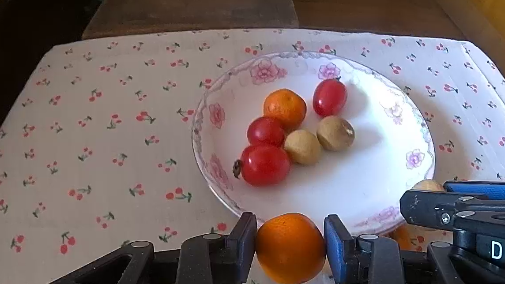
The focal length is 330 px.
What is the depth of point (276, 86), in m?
0.292
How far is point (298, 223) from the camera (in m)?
0.138
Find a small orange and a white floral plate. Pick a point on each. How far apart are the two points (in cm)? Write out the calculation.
Small orange: pixel (284, 105), depth ≈ 25.4 cm
White floral plate: pixel (360, 183), depth ≈ 24.8 cm
Gap in the image plane ≈ 8.3 cm
Depth gap = 25.4 − 24.8 = 0.6 cm
Total distance = √(gap in the image plane² + depth gap²) = √(8.3² + 0.6²) = 8.3 cm
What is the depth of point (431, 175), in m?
0.223
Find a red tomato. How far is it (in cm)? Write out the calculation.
Pixel: (331, 93)
Opposite edges: (313, 97), (346, 97)
Size in pixels = 346 − 313 = 33 px
Physical size ≈ 2.9 cm
Depth = focal length × physical size / size in pixels = 330 × 2.9 / 33 = 29.0 cm
